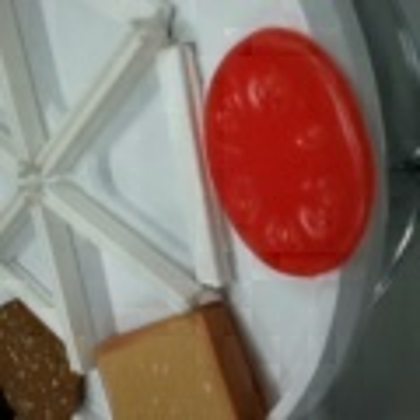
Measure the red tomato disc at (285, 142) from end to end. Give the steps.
Real span: about 6.5 cm
Endpoints: (250, 37), (327, 267)
Apparent span = sqrt((327 - 250)^2 + (267 - 37)^2) = 243 px
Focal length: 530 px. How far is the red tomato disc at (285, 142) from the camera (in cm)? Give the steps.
Depth = focal length * real span / apparent span = 530 * 6.5 / 243 = 14.2 cm
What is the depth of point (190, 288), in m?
0.18
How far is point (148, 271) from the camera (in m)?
0.19
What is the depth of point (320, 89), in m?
0.13
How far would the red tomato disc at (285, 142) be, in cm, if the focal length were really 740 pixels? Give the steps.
Depth = focal length * real span / apparent span = 740 * 6.5 / 243 = 19.8 cm
